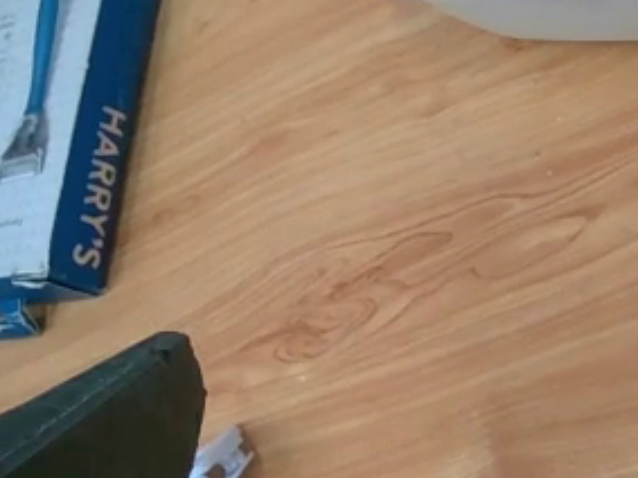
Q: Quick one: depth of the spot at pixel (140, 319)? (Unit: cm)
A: 42.5
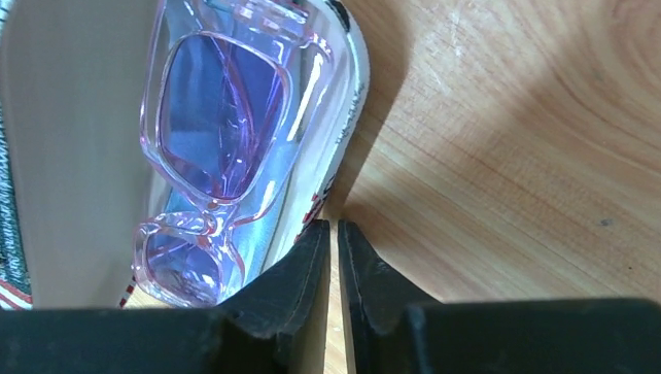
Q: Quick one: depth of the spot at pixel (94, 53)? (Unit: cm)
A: 10.5
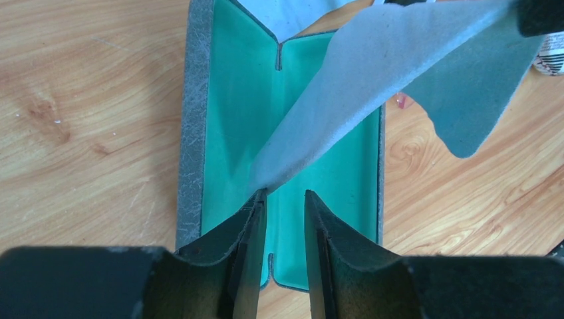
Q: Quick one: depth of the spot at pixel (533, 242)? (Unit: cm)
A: 28.2
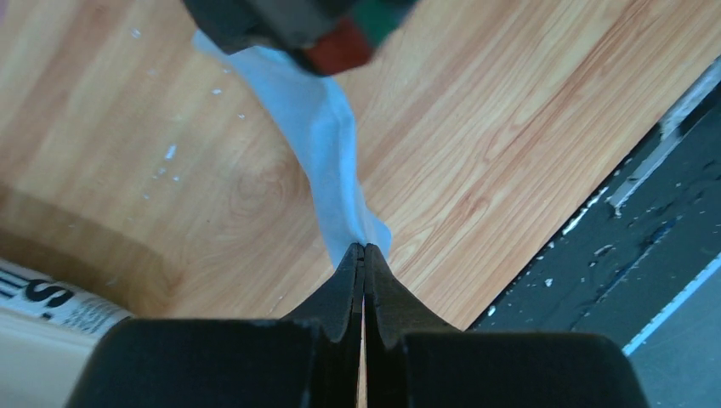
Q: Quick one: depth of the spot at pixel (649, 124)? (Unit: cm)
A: 22.7
